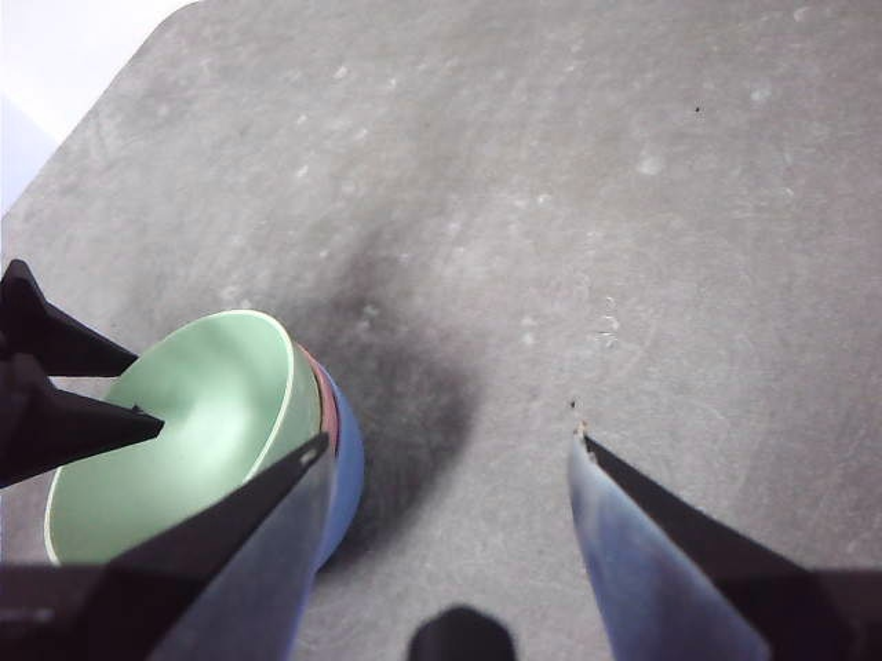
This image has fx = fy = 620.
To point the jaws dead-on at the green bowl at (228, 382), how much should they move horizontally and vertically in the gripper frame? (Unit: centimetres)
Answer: left 13.2, then down 9.1
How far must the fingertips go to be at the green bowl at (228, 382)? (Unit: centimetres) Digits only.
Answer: 27.0
